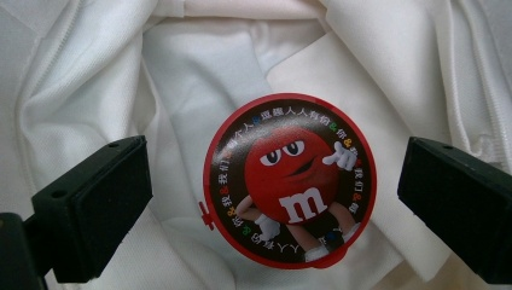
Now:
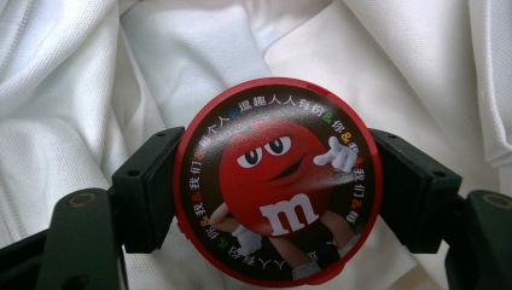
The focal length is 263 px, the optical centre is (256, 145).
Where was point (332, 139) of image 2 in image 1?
[337, 144]
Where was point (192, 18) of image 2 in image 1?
[203, 41]
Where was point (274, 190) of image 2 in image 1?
[288, 184]
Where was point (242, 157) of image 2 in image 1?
[264, 157]
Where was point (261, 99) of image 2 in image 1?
[279, 110]
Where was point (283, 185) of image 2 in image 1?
[295, 180]
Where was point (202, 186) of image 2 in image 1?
[229, 181]
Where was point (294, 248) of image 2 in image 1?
[306, 234]
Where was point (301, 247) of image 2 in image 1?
[312, 233]
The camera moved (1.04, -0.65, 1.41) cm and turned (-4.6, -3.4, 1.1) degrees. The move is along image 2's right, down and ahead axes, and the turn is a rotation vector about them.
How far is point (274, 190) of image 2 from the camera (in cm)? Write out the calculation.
Match in image 1: (288, 184)
Lens distortion: small
With the camera's turn undone = (288, 184) rotated by (4.6, 3.4, -1.1) degrees = (304, 162)
Disparity in x = 304 - 274 = 30 px
Pixels from centre = 304 - 256 = 48 px
Depth = (focal length · move right - pixels from centre · move ahead) / disparity = (263 · 1.04 - 48 · 1.41) / 30 = (273.52 - 67.68) / 30 = 205.84 / 30 = 6.9 cm
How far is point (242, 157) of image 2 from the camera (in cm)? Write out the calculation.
Match in image 1: (264, 157)
Lens distortion: small
With the camera's turn undone = (264, 157) rotated by (4.6, 3.4, -1.1) degrees = (280, 136)
Disparity in x = 280 - 242 = 38 px
Pixels from centre = 280 - 256 = 24 px
Depth = (focal length · move right - pixels from centre · move ahead) / disparity = (263 · 1.04 - 24 · 1.41) / 38 = (273.52 - 33.84) / 38 = 239.68 / 38 = 6.3 cm
